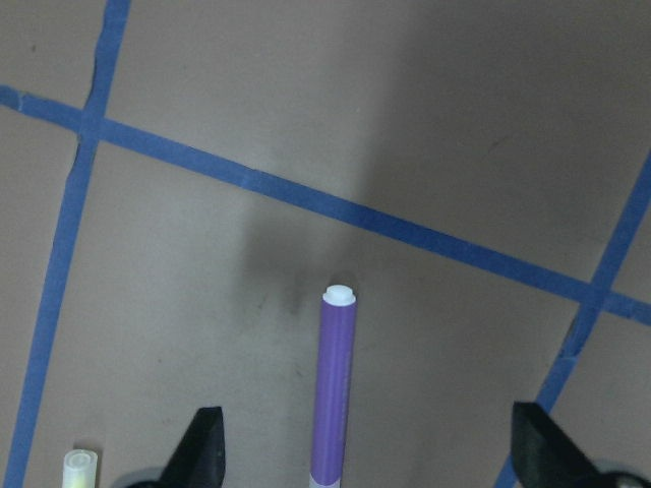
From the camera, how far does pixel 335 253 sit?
0.713 feet

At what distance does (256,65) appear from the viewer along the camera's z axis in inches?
7.89

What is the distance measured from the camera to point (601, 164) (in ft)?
0.68

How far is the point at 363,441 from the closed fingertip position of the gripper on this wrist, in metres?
0.09

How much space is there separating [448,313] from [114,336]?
160mm

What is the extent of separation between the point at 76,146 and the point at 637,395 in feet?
0.95

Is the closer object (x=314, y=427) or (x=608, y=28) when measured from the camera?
(x=608, y=28)

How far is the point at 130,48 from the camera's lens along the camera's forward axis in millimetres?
200

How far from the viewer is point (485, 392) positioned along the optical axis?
0.23 m

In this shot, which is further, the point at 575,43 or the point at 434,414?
the point at 434,414

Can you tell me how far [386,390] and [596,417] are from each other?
106 mm

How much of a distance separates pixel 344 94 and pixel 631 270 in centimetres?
15.4

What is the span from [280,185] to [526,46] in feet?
0.39

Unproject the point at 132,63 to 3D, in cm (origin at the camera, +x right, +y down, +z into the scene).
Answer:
(-8.3, -7.8, 20.1)

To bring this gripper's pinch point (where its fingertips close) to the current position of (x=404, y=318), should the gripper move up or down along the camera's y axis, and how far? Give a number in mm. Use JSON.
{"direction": "up", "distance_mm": 23}

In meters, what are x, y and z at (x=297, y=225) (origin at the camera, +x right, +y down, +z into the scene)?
(-0.014, -0.009, 0.215)

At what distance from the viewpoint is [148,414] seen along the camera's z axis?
0.24m

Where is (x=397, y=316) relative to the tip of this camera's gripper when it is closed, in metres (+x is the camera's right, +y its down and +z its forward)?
(0.020, -0.024, 0.063)

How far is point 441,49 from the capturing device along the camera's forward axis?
0.20 metres

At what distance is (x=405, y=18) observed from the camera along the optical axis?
196 millimetres

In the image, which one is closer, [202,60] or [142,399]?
[202,60]

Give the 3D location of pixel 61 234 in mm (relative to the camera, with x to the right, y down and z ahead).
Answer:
(-123, -5, 218)

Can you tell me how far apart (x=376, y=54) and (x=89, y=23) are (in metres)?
0.12

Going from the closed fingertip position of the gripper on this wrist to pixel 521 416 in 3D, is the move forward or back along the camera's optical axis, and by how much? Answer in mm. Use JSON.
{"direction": "back", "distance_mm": 22}

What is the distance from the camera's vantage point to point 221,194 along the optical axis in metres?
0.21
